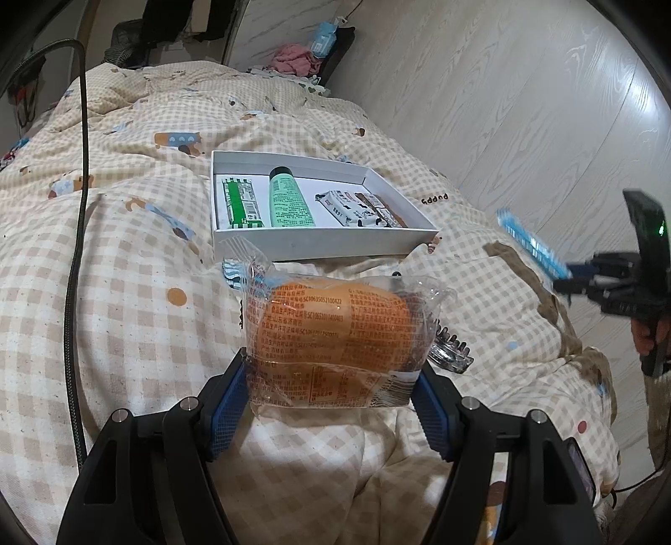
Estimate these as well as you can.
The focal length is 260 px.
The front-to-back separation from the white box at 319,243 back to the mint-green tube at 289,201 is four centimetres.
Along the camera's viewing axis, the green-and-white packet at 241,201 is twenty-six centimetres out.
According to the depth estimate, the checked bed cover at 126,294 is nine centimetres from the camera.
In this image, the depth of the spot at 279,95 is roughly seventy-one centimetres.
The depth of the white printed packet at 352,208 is thirty-two centimetres.
